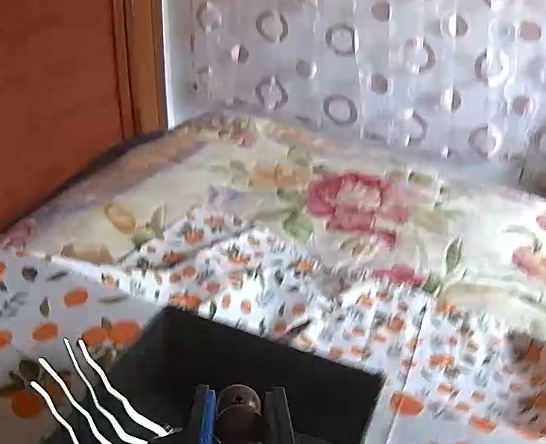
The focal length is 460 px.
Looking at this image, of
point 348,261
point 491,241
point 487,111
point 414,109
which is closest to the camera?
point 348,261

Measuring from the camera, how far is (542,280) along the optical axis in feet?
2.707

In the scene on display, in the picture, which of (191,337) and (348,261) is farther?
(348,261)

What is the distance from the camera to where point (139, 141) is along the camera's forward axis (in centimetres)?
127.9

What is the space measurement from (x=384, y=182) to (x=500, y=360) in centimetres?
61.3

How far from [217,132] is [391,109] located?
94.1 centimetres

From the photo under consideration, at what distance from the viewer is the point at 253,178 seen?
113.5 centimetres

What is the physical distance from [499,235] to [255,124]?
77.9 cm

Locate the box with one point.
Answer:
(316, 382)

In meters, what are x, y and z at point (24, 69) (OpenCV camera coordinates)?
(-0.554, -0.370, 0.902)

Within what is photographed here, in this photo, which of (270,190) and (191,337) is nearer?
(191,337)

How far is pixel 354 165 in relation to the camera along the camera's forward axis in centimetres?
124.0

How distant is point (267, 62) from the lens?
2.040 m

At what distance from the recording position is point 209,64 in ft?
7.048

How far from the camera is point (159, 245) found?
85.5 cm

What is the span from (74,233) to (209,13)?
1.604 m

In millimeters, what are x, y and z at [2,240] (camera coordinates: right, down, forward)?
(-526, 21, 786)

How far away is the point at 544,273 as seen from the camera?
845 mm
